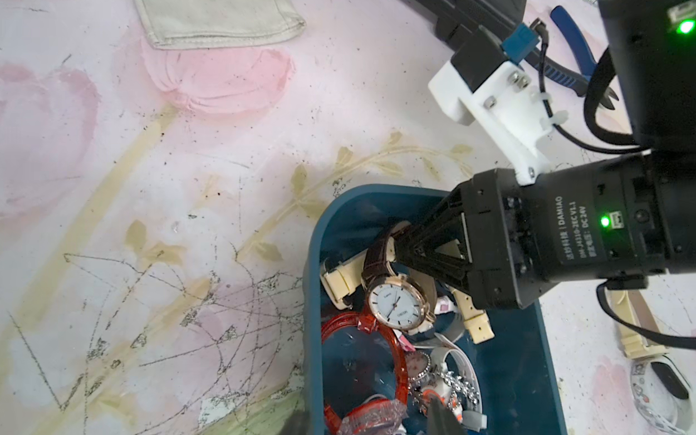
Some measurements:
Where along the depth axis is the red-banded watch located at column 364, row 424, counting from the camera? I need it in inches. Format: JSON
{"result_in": 8.3}
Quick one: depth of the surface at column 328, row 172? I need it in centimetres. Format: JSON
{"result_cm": 30.5}
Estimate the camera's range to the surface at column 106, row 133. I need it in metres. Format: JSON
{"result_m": 0.256}
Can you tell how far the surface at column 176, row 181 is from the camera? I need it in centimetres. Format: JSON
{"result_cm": 26.2}
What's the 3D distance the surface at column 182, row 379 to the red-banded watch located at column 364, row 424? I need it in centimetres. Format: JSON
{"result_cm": 11.0}
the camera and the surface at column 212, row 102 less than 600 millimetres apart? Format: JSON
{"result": true}
